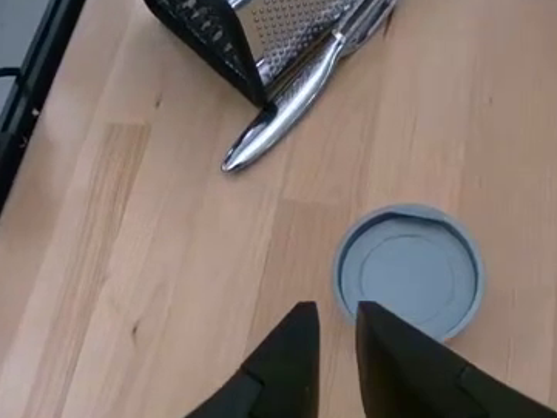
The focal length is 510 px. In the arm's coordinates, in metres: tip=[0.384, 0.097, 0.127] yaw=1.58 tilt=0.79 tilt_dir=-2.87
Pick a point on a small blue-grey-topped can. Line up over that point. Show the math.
Small blue-grey-topped can: at (408, 261)
Going straight down, the gripper lands at: (392, 395)
Offset right in the picture ~ 0.013 m
Offset up in the picture ~ 0.054 m
Picture right, in the arm's axes = (cos(yaw), sin(yaw)) = (cos(1.58), sin(1.58)) = (-0.009, 1.000)
Picture up, in the arm's axes = (-sin(yaw), cos(yaw)) = (-1.000, -0.009)
Move = offset right * picture right + offset up * picture up = 0.013 * (-0.009, 1.000) + 0.054 * (-1.000, -0.009) = (-0.054, 0.013) m
Target = tip + move = (0.384, 0.097) + (-0.054, 0.013) = (0.330, 0.110) m
Length of the move = sqrt((-0.054)**2 + 0.013**2) = 0.056 m
Lined up already (within 0.02 m)? 0.056 >= 0.02, so no
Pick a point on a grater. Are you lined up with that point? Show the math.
Grater: at (250, 14)
Going straight down, the gripper lands at: (392, 395)
Offset right in the picture ~ -0.050 m
Offset up in the picture ~ 0.175 m
Picture right, in the arm's axes = (cos(yaw), sin(yaw)) = (cos(1.58), sin(1.58)) = (-0.009, 1.000)
Picture up, in the arm's axes = (-sin(yaw), cos(yaw)) = (-1.000, -0.009)
Move = offset right * picture right + offset up * picture up = -0.050 * (-0.009, 1.000) + 0.175 * (-1.000, -0.009) = (-0.175, -0.052) m
Target = tip + move = (0.384, 0.097) + (-0.175, -0.052) = (0.209, 0.045) m
Length of the move = sqrt((-0.175)**2 + (-0.052)**2) = 0.183 m
Lined up (within 0.02 m)? 0.183 >= 0.02, so no
